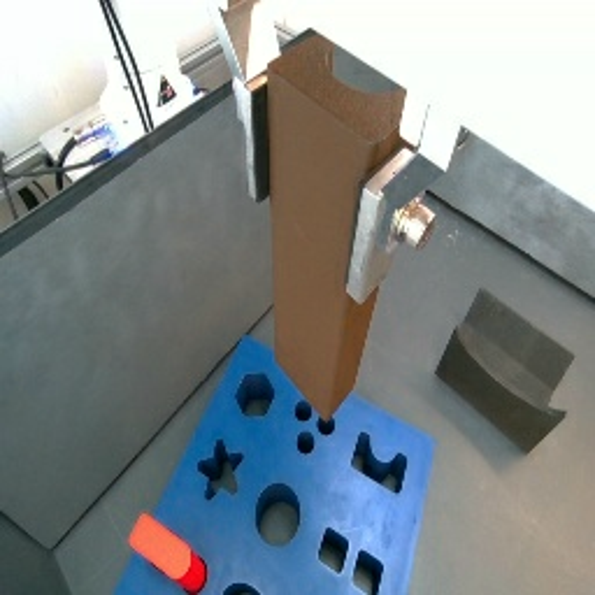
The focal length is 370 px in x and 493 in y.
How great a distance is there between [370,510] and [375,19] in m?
0.331

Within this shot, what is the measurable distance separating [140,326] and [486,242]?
0.514 meters

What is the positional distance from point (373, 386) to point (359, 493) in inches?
5.07

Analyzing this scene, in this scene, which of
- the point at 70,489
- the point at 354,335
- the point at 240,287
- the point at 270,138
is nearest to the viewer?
the point at 270,138

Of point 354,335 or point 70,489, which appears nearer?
point 354,335

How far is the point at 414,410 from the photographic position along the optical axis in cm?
44.3

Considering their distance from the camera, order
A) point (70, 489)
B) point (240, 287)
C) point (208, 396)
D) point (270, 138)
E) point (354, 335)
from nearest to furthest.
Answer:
point (270, 138) → point (354, 335) → point (70, 489) → point (208, 396) → point (240, 287)

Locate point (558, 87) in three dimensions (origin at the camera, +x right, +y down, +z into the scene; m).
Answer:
(0.045, -0.027, 0.061)

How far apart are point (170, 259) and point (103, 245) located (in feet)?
0.241

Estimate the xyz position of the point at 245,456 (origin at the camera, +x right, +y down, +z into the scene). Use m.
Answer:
(-0.046, 0.119, 0.368)

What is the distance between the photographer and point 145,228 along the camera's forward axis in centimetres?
42.1

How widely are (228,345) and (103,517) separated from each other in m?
0.199

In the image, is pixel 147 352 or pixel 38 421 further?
pixel 147 352

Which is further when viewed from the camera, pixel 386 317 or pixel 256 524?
pixel 386 317

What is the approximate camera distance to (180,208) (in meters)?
0.442

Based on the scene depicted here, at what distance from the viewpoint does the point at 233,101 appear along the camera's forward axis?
479 millimetres

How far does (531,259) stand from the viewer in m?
0.553

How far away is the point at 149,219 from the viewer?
1.389 feet

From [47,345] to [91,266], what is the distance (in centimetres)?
7.4

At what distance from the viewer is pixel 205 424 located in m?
0.385

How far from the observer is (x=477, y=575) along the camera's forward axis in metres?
0.360

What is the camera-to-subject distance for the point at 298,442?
1.268 ft

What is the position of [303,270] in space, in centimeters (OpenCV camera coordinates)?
(0.6, -1.0, 17.1)
